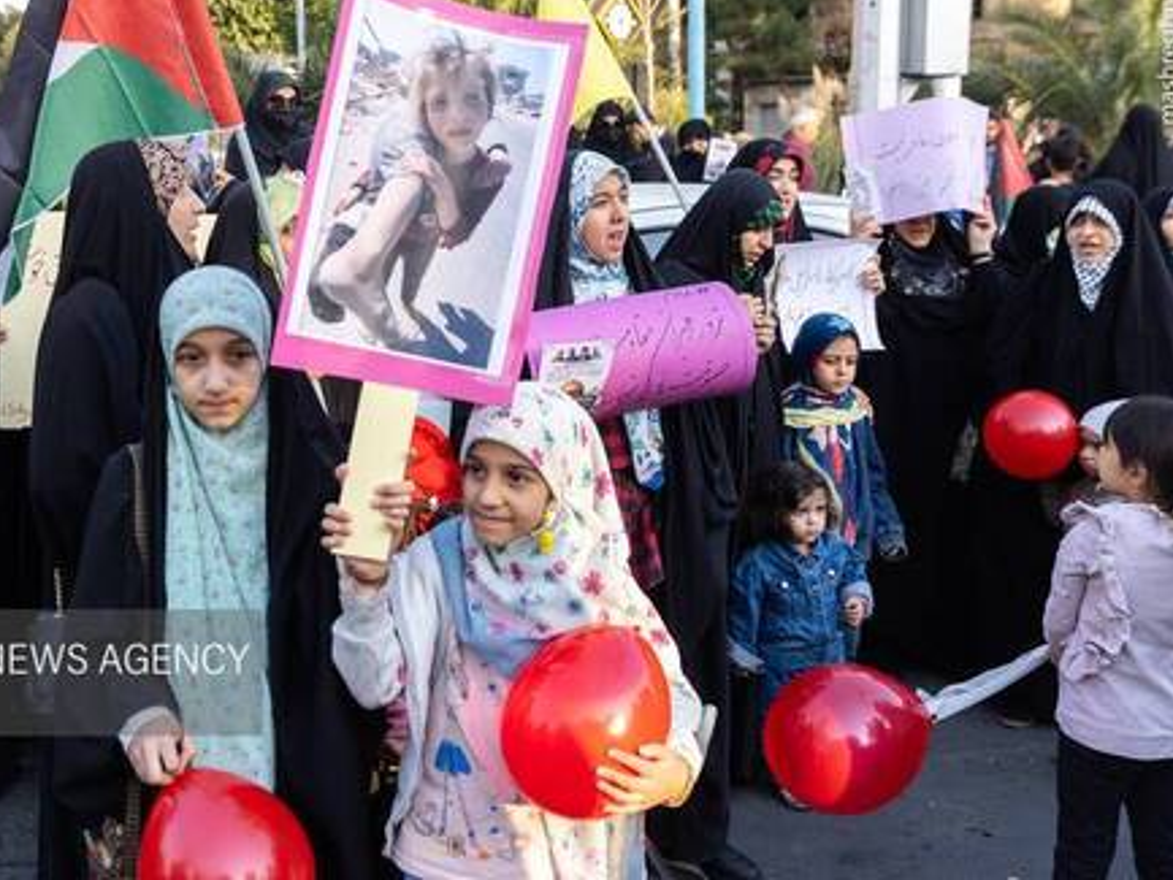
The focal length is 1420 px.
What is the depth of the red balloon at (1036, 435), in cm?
472.7
